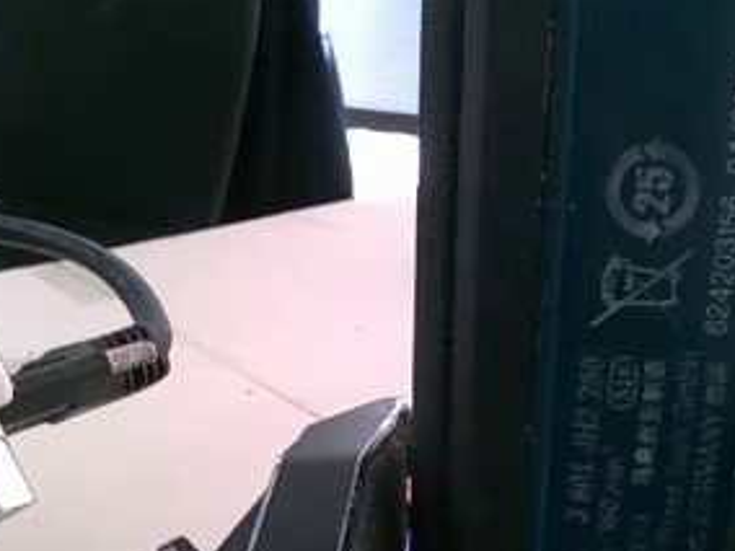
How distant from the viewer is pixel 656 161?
0.063 metres

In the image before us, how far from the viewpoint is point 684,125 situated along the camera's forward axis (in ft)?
0.206

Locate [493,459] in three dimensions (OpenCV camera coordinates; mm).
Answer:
(9, 13, 69)

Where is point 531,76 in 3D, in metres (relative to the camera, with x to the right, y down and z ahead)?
(0.010, -0.012, 0.065)

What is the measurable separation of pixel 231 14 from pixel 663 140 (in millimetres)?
990

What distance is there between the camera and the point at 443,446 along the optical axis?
0.240 feet

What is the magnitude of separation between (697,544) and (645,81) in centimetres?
3.1

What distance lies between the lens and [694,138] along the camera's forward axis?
0.206ft

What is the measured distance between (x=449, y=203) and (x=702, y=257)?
17 millimetres

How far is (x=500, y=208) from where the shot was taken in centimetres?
6.6

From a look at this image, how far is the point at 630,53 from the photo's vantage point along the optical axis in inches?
2.48

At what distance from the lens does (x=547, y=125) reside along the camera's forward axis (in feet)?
0.213

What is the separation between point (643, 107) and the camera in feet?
0.207

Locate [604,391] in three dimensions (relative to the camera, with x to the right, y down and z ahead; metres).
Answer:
(0.016, 0.008, 0.066)

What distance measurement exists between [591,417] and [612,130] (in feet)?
0.061

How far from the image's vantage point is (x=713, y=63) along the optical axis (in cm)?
6.2
